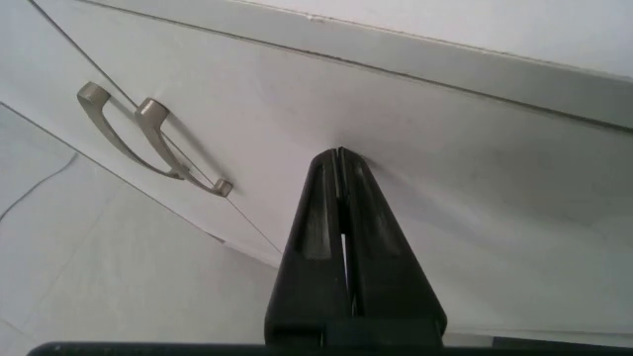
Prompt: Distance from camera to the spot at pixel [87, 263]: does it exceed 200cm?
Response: No.

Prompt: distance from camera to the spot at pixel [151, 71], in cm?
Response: 16.0cm.

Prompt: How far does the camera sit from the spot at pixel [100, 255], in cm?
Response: 102.0cm.

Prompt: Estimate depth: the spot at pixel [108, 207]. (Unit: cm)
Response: 108.5cm.

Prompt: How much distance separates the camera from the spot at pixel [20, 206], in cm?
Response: 113.1cm.

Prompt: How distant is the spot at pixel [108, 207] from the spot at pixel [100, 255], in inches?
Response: 6.3in.

